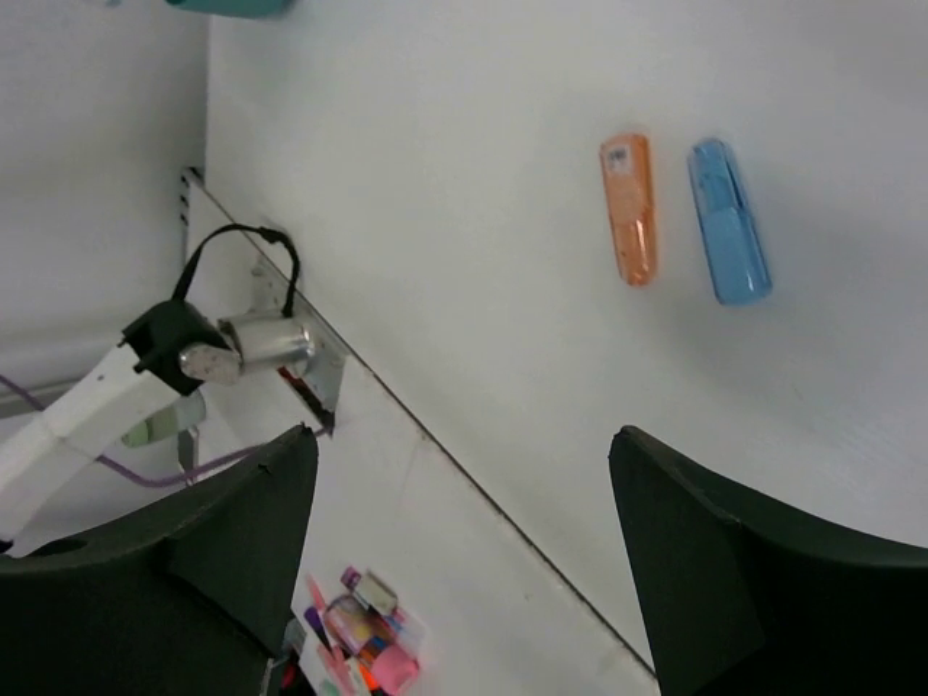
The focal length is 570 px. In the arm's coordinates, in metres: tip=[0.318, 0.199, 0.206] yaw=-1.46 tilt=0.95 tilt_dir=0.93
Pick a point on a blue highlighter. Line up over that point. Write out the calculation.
Blue highlighter: at (740, 271)
Spot straight below the gripper: (763, 318)
Offset right in the picture ≈ -0.009 m
Offset up in the picture ≈ 0.025 m
Picture right, in the arm's axes = (cos(yaw), sin(yaw)) = (cos(-1.46), sin(-1.46)) = (0.111, -0.994)
Picture up, in the arm's axes = (-sin(yaw), cos(yaw)) = (0.994, 0.111)
Move = offset right × picture right + offset up × picture up = -0.009 × (0.111, -0.994) + 0.025 × (0.994, 0.111) = (0.024, 0.012) m
Goal = tip + move = (0.318, 0.199) + (0.024, 0.012) = (0.342, 0.211) m
Length of the move = √(0.024² + 0.012²) = 0.027 m
Lined up to begin with (within 0.02 m)? 0.027 ≥ 0.02, so no
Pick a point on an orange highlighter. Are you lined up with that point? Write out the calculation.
Orange highlighter: at (624, 152)
Spot straight below the gripper: (763, 318)
Offset right in the picture ≈ -0.079 m
Offset up in the picture ≈ 0.085 m
Picture right, in the arm's axes = (cos(yaw), sin(yaw)) = (cos(-1.46), sin(-1.46)) = (0.111, -0.994)
Picture up, in the arm's axes = (-sin(yaw), cos(yaw)) = (0.994, 0.111)
Move = offset right × picture right + offset up × picture up = -0.079 × (0.111, -0.994) + 0.085 × (0.994, 0.111) = (0.076, 0.088) m
Goal = tip + move = (0.318, 0.199) + (0.076, 0.088) = (0.394, 0.287) m
Length of the move = √(0.076² + 0.088²) = 0.116 m
Lined up (within 0.02 m)? 0.116 ≥ 0.02, so no
